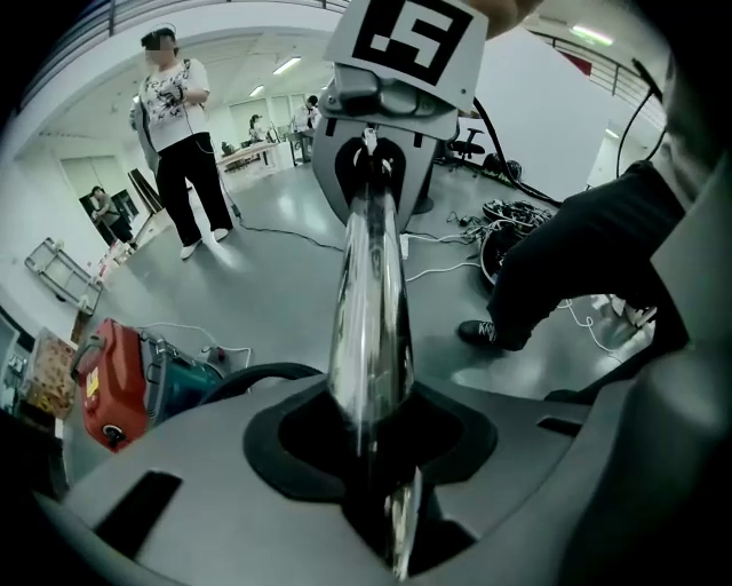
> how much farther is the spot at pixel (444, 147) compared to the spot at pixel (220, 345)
64.6 inches
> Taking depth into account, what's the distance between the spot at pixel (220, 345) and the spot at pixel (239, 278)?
15.5 inches
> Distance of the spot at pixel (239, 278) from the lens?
32.9 inches
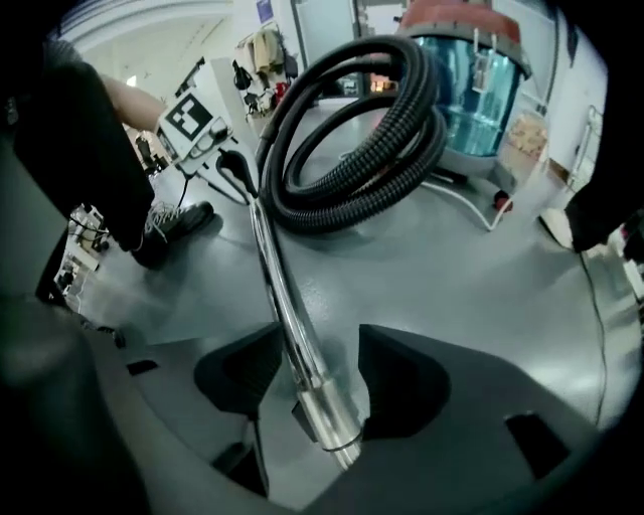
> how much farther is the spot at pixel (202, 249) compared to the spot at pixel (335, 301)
3.6 inches
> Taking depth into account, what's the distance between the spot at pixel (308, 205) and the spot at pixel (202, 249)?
9.6 inches
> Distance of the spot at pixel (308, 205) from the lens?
8.8 inches
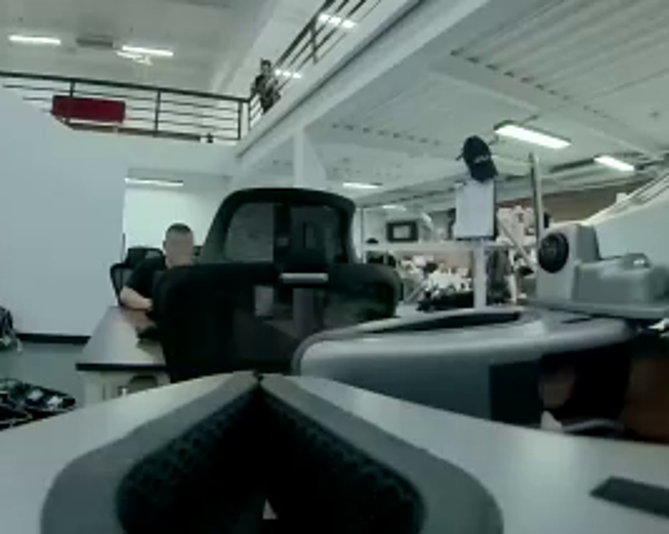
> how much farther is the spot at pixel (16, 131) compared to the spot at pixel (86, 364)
81.9 inches
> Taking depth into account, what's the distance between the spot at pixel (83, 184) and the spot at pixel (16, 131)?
39.4 inches
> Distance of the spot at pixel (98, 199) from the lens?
143.9 inches
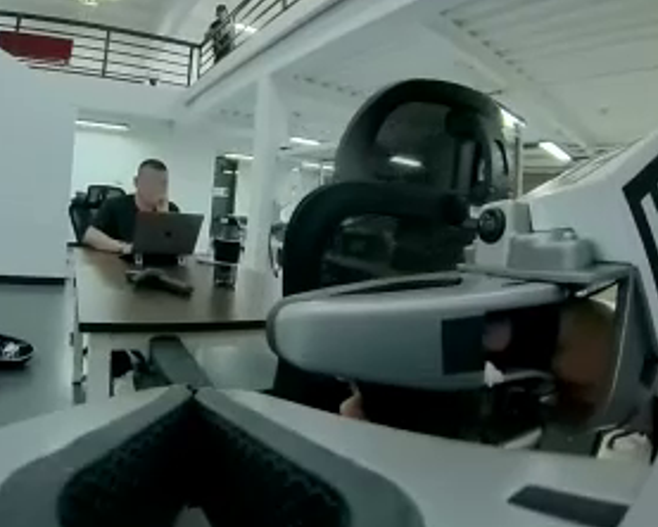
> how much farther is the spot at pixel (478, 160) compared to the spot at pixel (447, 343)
15.2 inches
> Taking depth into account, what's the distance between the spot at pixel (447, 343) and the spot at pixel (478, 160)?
17.8 inches
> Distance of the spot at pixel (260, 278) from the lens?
57.2 inches
